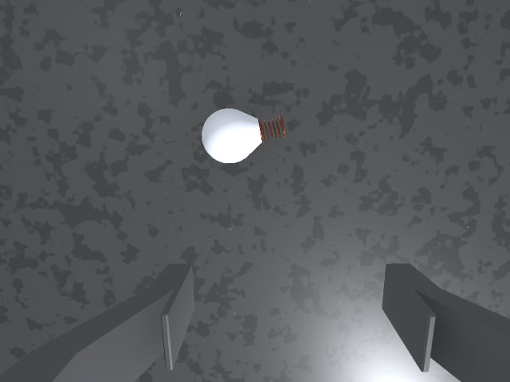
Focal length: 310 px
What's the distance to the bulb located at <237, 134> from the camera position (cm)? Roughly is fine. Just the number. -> 15
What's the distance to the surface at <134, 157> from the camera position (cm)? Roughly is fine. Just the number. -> 17
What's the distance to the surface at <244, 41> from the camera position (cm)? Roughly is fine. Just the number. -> 16
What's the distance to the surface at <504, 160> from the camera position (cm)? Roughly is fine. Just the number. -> 17
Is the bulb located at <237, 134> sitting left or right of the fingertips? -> left
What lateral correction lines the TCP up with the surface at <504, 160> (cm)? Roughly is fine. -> 12 right
